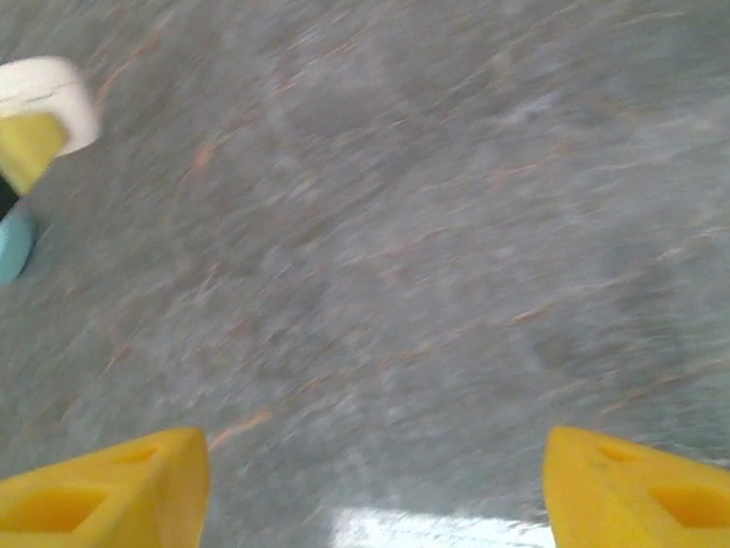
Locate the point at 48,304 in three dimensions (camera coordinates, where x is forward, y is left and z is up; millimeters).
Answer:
(417, 246, -24)

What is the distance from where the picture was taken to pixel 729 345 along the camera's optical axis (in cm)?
21.8

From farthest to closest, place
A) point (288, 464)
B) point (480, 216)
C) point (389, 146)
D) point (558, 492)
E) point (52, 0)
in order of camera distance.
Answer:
point (52, 0)
point (288, 464)
point (389, 146)
point (480, 216)
point (558, 492)

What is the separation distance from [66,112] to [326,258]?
0.15 m

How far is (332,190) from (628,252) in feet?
0.51

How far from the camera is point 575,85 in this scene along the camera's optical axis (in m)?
0.24

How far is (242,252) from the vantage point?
1.086 ft

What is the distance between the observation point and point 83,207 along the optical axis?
398mm

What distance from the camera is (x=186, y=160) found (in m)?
0.35

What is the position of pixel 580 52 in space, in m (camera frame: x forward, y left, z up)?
(0.242, -0.101, 0.103)

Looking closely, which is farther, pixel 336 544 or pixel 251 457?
pixel 251 457

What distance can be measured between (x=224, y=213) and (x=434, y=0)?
0.18 meters

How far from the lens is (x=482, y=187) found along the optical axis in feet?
0.86

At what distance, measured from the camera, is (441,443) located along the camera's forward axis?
10.82 inches

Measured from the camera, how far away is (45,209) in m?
0.42

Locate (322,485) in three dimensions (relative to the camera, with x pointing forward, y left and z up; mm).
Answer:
(307, 24, -120)

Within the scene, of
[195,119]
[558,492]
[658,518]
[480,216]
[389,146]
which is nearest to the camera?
[658,518]

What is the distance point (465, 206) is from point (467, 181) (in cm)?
1.2

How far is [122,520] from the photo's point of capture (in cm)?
6.5

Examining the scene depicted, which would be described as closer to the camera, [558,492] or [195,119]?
[558,492]

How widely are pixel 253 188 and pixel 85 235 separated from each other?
0.16 m

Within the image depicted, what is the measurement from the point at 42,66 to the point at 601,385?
0.985ft
